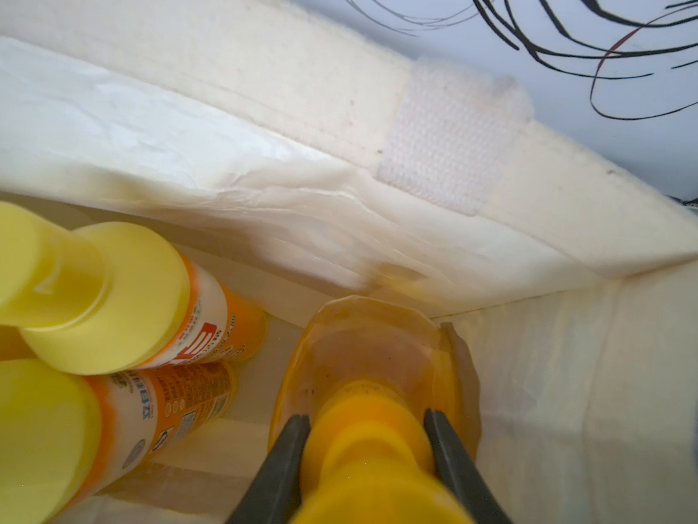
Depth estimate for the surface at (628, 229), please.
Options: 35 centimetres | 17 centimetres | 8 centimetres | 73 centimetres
8 centimetres
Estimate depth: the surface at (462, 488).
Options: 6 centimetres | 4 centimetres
6 centimetres
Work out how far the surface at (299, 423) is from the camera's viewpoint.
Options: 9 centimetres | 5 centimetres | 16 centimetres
9 centimetres
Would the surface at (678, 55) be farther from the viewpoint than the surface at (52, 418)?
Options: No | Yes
Yes
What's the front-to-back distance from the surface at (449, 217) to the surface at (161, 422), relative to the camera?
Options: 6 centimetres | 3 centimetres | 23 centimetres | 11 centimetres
6 centimetres
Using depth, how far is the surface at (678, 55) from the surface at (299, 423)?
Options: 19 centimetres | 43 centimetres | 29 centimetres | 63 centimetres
43 centimetres
